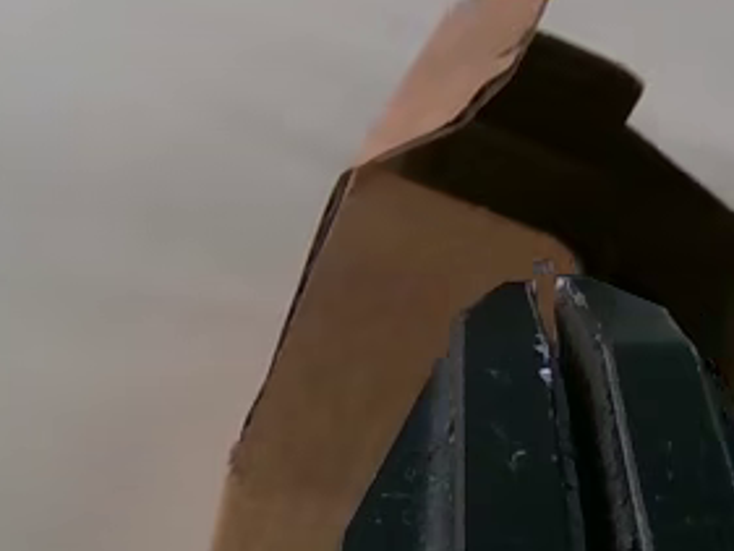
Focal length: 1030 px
pixel x=531, y=429 compared to pixel x=547, y=293, nearer:
pixel x=531, y=429
camera depth of pixel x=596, y=285 (centimetres):
8.3
distance camera to pixel x=502, y=372 (centimetres):
7.3
lens-to-pixel x=455, y=377 distance (centimetres):
7.4
pixel x=596, y=547 z-depth (centimetres):
6.5
measured depth of pixel x=502, y=505 (centimetres):
6.3
distance between pixel x=596, y=285 and pixel x=502, y=505 (centimetres):
2.7
